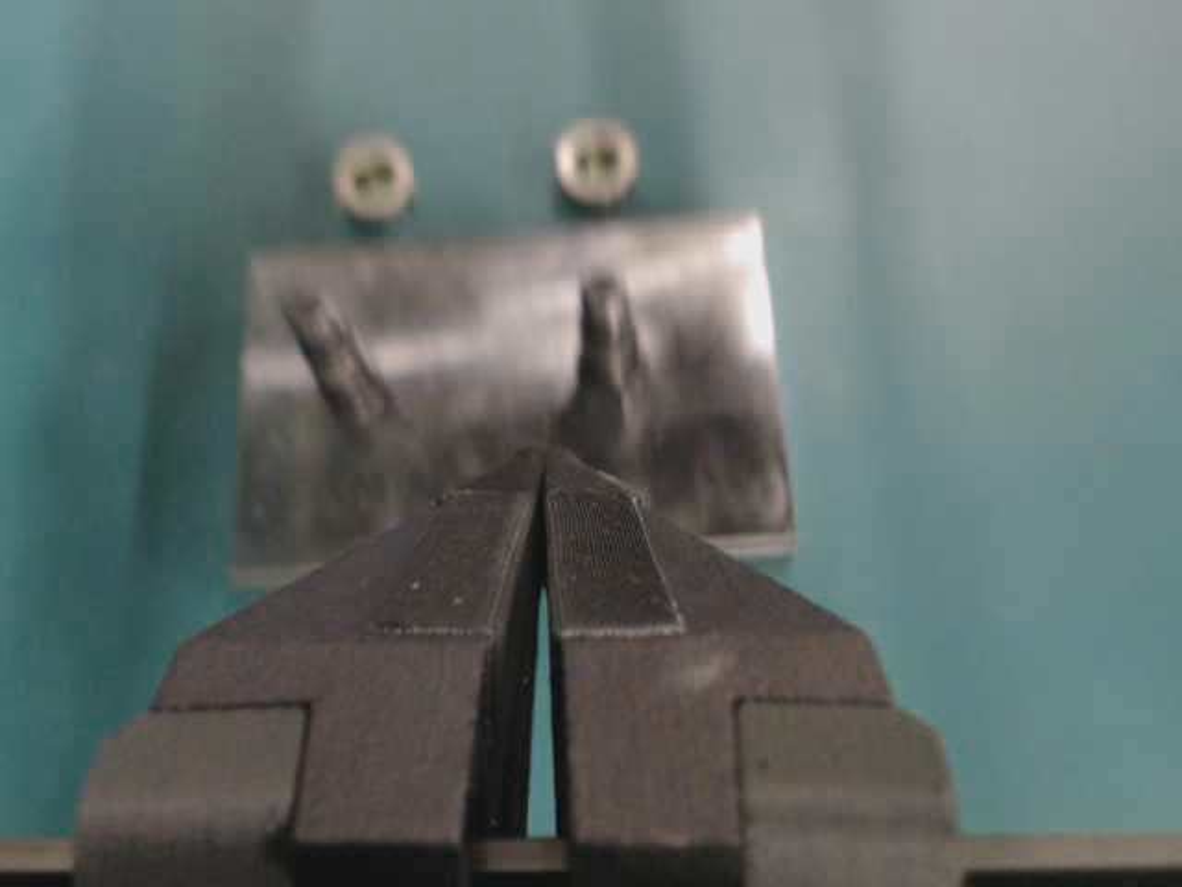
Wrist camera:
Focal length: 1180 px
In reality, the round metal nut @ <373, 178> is 1 inch wide.
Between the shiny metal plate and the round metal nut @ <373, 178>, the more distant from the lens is the round metal nut.
